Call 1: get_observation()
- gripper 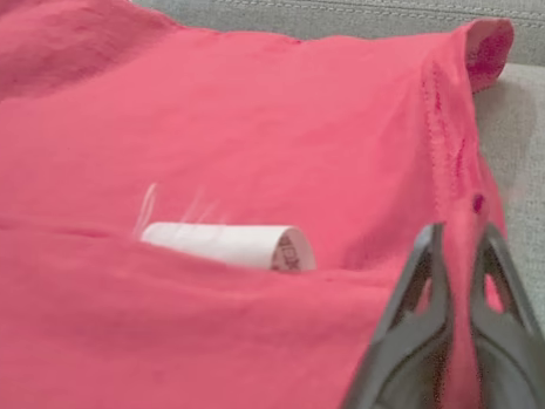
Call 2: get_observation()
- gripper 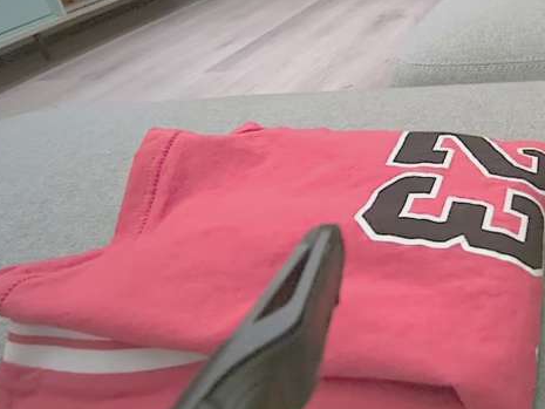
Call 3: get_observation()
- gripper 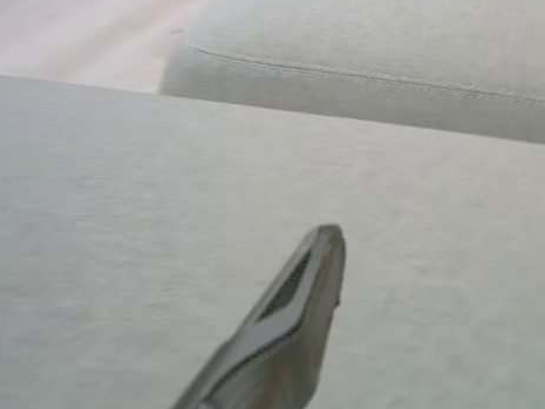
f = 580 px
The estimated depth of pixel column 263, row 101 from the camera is 51.0 centimeters.
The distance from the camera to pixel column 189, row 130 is 33.8 centimeters.
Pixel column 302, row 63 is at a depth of 50.0 centimeters.
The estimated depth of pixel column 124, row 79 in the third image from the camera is 125.8 centimeters.
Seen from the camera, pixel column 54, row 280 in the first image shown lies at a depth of 14.9 centimeters.
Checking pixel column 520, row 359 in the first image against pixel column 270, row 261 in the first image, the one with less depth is pixel column 520, row 359 in the first image.
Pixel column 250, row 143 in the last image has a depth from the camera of 32.2 centimeters.
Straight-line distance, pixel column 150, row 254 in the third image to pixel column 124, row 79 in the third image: 107.3 centimeters.
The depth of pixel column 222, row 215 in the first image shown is 16.4 centimeters.
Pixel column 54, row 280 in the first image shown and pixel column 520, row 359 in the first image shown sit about 11.2 centimeters from each other.
